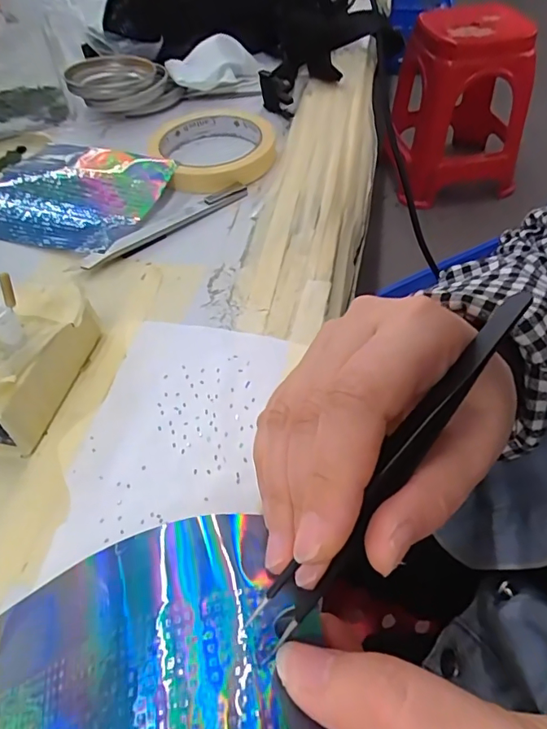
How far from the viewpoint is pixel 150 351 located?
0.261 metres

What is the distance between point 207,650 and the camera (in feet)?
0.435

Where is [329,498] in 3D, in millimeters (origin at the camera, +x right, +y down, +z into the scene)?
(14, 35, 125)

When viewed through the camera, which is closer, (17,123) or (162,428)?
(162,428)

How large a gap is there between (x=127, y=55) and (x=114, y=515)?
0.436m

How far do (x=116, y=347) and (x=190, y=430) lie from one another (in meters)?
0.072

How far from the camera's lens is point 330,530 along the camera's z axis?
4.85 inches

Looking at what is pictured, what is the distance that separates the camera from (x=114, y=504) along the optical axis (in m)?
0.206

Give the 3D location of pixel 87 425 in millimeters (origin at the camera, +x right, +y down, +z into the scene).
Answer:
(-89, 29, 231)

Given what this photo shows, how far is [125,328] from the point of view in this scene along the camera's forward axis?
0.273 metres

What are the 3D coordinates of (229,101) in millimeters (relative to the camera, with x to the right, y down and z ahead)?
(-41, -250, 459)

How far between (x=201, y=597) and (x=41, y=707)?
0.191ft

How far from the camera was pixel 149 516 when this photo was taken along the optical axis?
20.2cm

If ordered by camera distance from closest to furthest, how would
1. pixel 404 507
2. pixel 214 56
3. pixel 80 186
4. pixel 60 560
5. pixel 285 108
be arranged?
pixel 404 507
pixel 60 560
pixel 80 186
pixel 285 108
pixel 214 56

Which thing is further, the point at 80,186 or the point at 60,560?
the point at 80,186

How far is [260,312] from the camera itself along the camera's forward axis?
0.897 feet

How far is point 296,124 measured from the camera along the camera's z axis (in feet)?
1.319

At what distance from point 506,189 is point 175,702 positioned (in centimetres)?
191.3

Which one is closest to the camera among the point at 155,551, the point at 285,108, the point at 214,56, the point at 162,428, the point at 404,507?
the point at 404,507

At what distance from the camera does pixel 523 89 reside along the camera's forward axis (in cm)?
146.6

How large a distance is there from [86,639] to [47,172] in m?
0.327

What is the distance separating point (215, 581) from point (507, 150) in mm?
1749
